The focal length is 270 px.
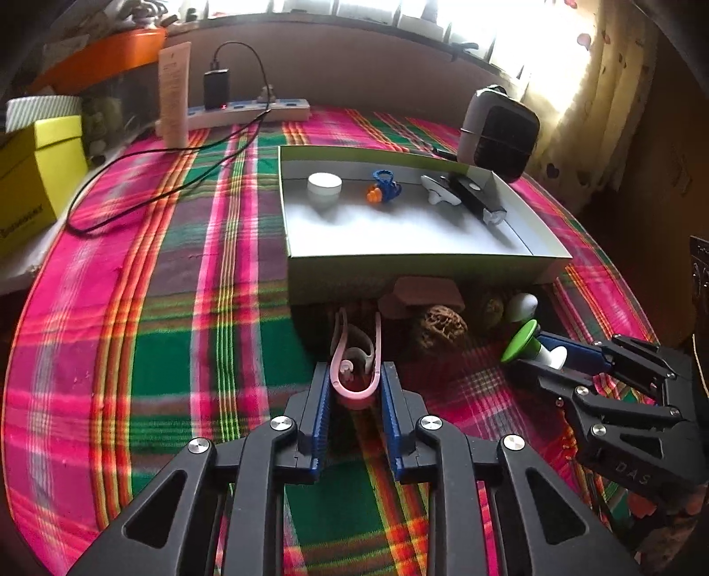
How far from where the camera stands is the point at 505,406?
0.431 feet

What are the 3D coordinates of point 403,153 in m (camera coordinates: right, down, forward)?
(0.047, -0.140, 0.230)

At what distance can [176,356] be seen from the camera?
116 millimetres

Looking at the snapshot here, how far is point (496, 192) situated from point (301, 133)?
25.9 centimetres

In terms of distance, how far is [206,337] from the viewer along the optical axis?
0.415 ft

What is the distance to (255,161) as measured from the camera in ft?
0.799

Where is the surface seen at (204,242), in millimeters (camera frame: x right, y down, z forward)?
(-103, -41, 165)

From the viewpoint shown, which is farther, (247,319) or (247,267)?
(247,267)

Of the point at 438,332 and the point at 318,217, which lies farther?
the point at 318,217

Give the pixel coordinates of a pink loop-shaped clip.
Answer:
(356,385)

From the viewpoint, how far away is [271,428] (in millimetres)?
74

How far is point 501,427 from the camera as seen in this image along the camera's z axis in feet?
0.404

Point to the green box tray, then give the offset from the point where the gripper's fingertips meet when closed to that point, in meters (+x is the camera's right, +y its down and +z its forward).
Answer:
[421, 258], offset (0.035, -0.057, 0.007)

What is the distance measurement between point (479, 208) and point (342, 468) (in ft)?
0.813

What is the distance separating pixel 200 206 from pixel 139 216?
0.197 feet

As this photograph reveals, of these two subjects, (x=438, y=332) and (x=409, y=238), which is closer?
(x=438, y=332)

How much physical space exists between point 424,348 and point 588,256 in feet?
1.146

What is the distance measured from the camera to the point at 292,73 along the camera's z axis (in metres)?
0.414

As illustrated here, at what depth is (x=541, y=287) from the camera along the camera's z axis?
204mm
